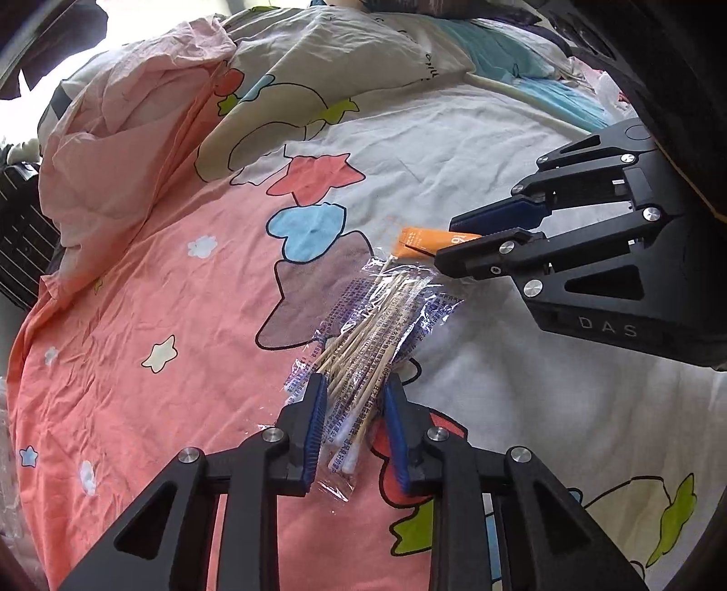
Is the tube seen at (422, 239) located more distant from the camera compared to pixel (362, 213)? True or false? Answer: False.
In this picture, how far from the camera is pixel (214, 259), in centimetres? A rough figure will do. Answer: Somewhere near 20 centimetres.
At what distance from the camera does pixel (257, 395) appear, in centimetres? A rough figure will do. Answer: Around 14 centimetres.
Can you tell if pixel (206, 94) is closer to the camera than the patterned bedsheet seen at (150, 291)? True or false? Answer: False.
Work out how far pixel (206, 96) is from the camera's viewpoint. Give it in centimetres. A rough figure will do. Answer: Approximately 23 centimetres.
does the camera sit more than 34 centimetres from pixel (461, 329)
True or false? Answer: False.
